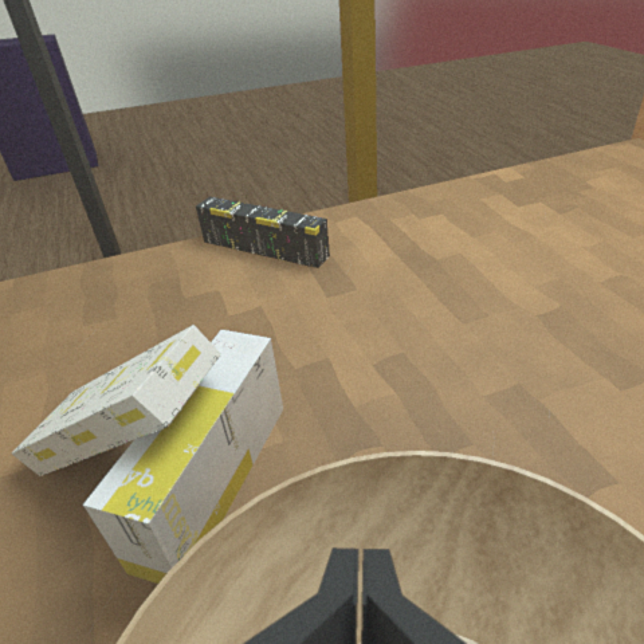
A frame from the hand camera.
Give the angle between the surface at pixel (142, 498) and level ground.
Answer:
0°
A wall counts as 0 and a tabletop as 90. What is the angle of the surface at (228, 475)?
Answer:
0°
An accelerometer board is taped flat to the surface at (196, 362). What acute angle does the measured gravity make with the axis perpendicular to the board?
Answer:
55°
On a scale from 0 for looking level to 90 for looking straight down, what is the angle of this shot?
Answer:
38°
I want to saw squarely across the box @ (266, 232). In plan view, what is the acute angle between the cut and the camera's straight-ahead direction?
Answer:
28°
